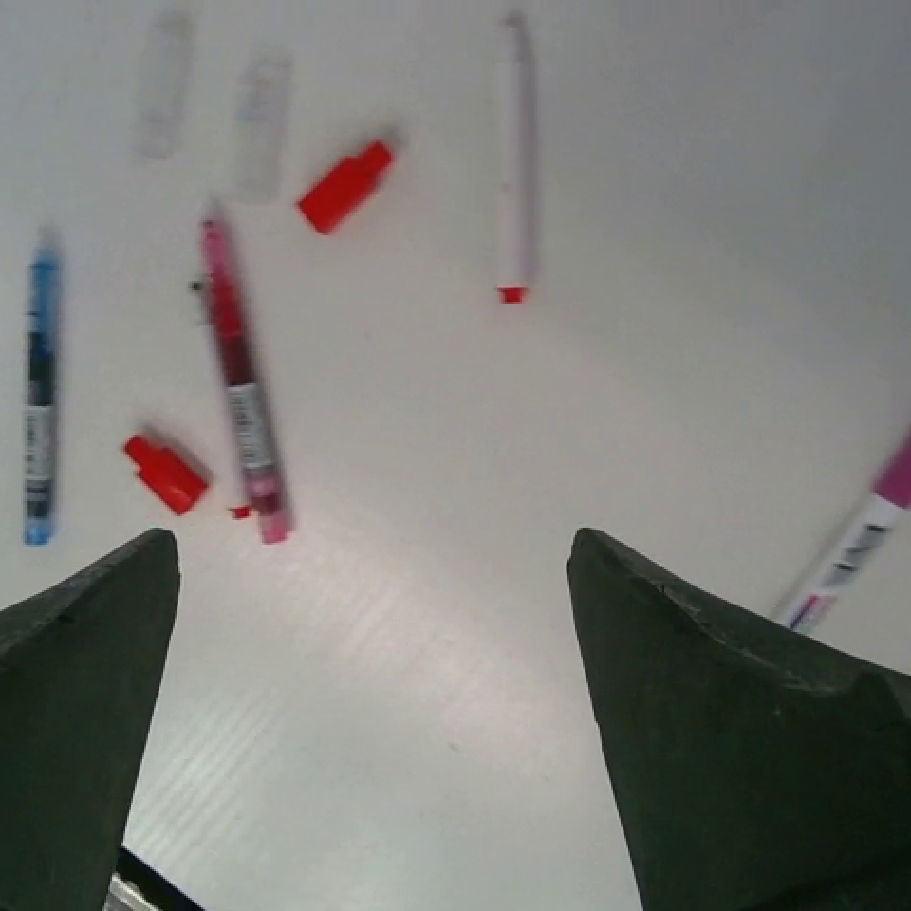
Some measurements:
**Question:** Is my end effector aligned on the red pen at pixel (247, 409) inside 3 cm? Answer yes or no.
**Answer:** No

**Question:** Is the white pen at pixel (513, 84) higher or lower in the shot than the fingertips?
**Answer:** Higher

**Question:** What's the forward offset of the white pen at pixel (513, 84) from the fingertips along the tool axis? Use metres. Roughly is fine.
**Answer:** 0.15 m

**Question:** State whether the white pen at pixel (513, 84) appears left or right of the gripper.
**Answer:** Right

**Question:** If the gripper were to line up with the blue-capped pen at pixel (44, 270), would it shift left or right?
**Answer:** Left

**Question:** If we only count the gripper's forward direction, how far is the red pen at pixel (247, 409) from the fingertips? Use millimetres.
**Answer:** 98 mm

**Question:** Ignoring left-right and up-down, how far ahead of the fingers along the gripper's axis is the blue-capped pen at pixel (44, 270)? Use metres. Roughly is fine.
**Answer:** 0.14 m

